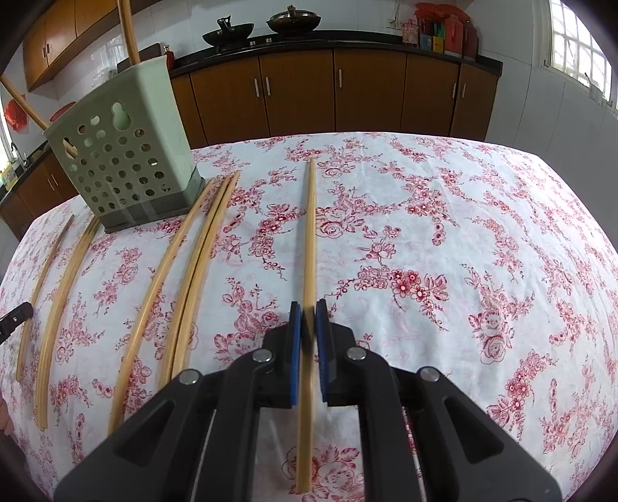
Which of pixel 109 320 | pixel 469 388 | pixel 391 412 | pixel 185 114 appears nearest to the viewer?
pixel 391 412

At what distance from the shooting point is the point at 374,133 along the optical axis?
287 millimetres

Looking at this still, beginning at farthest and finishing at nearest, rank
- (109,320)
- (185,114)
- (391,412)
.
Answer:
(185,114) > (109,320) > (391,412)

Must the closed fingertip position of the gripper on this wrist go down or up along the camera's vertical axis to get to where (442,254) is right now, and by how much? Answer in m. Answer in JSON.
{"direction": "up", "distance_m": 0.035}

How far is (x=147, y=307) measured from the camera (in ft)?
0.428

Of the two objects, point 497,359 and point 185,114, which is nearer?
point 497,359

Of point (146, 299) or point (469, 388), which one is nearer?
point (469, 388)

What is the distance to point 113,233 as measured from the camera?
193mm

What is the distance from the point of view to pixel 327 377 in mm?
70

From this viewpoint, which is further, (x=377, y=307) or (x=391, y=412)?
(x=377, y=307)

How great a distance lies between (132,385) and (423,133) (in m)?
1.654

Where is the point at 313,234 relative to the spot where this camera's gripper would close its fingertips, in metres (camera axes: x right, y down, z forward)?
(0.002, -0.048, 0.036)

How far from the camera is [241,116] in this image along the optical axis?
1100mm

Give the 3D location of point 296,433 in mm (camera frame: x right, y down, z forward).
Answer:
(-5, 85, 88)

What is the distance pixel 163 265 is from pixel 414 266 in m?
0.177

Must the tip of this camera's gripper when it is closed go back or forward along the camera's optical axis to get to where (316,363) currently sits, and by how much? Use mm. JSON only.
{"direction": "back", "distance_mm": 18}

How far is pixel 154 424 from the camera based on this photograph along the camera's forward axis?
4.3 cm

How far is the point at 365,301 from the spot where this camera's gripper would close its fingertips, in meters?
0.033

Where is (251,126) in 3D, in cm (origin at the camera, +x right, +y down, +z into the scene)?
(-31.2, -69.7, 115.7)

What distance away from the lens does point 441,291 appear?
0.130m

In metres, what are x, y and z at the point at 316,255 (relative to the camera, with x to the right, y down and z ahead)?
(0.006, 0.002, 0.156)

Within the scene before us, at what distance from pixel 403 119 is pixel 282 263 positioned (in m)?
1.425

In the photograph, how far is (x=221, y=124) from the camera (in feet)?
3.655

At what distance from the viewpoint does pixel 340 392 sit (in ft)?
0.212

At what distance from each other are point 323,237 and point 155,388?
150 millimetres

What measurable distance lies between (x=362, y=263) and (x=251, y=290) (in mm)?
72

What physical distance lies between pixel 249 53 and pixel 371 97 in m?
0.693
